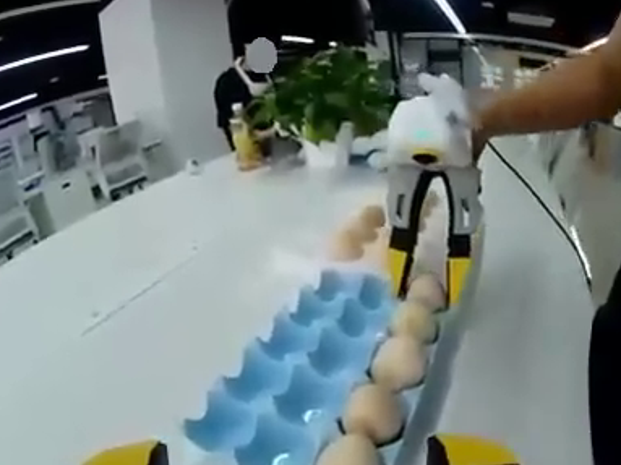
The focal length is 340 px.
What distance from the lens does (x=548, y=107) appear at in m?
0.293

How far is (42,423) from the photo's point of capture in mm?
223

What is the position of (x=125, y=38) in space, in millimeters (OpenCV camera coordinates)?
(-1726, -1981, 2622)

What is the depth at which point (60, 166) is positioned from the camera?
2.594m

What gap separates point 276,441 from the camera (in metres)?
0.196

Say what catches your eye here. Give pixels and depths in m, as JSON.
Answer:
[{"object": "leafy plant", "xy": [321, 99], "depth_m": 0.771}]

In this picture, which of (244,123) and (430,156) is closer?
(430,156)

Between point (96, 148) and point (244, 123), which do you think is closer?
point (244, 123)

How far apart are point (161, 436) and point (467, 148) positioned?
348mm

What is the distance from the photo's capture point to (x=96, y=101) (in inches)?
166.94

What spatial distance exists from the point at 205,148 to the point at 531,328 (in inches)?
127.27

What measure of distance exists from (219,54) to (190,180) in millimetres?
2722

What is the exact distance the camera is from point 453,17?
4.146 meters

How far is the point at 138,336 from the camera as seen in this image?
34.6 centimetres

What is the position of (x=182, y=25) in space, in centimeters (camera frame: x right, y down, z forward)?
(-116.0, -203.4, 270.1)

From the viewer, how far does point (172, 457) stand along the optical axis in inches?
8.02

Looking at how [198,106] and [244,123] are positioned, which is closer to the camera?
[244,123]

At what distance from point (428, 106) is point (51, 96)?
5521 millimetres
